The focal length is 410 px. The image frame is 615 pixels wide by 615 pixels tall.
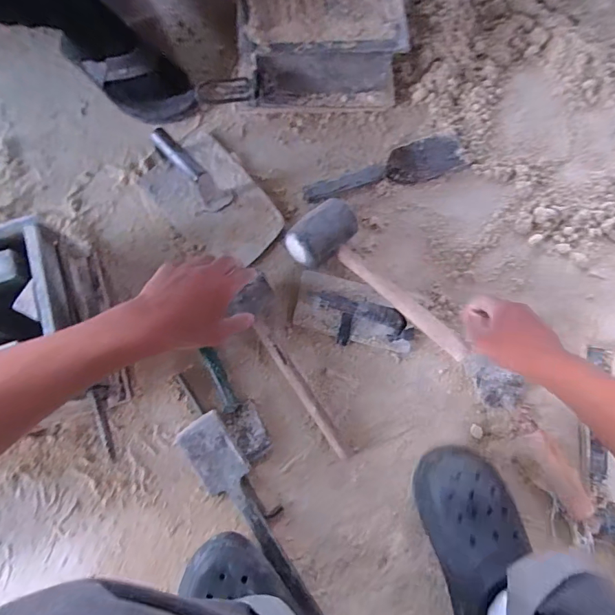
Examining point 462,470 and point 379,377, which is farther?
point 379,377

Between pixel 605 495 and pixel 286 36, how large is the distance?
30.01 inches

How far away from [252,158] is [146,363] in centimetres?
36.1

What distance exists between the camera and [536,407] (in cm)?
59.8

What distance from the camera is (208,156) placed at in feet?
2.162

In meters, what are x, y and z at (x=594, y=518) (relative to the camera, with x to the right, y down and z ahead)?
(0.384, 0.282, 0.547)

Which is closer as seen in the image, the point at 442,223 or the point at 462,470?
the point at 462,470

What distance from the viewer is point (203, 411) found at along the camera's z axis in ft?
1.859

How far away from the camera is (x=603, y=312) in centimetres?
62.0

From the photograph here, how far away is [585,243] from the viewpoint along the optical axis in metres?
0.642

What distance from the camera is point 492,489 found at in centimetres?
51.1

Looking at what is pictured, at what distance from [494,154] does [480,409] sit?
0.417 meters

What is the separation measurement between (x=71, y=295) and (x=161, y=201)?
0.202 meters

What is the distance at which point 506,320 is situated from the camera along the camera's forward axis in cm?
45.9

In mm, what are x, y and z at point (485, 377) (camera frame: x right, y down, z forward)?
(255, 100, 588)

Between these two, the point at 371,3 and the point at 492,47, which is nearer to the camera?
the point at 371,3

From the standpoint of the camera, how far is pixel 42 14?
531 mm

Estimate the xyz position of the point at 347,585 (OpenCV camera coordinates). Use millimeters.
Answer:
(51, 356, 523)

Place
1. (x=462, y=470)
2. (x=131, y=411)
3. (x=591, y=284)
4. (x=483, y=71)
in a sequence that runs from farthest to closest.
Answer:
(x=483, y=71), (x=591, y=284), (x=131, y=411), (x=462, y=470)

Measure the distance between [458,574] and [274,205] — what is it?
55.0 centimetres

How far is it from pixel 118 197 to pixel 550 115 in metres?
0.739

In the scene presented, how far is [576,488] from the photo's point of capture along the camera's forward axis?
1.777 ft

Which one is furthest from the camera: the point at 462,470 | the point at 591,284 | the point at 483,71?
the point at 483,71
